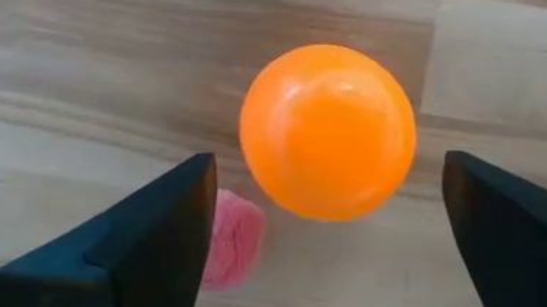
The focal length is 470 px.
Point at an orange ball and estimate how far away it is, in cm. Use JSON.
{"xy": [329, 138], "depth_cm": 12.6}
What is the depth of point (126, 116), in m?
0.171
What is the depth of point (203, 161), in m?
0.100
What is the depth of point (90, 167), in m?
0.173
